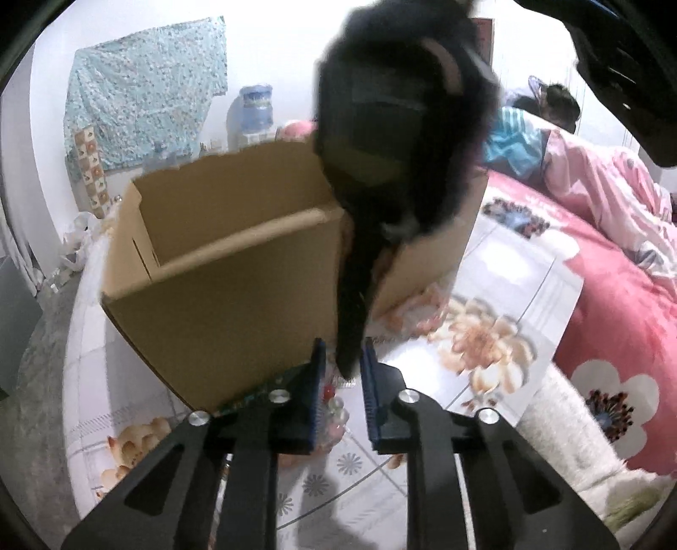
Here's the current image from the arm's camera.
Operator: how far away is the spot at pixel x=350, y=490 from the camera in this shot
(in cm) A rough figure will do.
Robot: Roughly 12 cm from the viewpoint.
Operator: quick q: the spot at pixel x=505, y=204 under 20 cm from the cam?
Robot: no
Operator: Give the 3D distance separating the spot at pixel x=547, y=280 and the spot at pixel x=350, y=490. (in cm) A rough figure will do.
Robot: 30 cm
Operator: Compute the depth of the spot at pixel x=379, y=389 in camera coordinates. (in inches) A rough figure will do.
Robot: Around 3 in.
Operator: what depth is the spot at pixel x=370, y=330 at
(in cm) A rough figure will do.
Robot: Close to 21 cm.
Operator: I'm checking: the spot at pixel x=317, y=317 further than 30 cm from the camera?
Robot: no
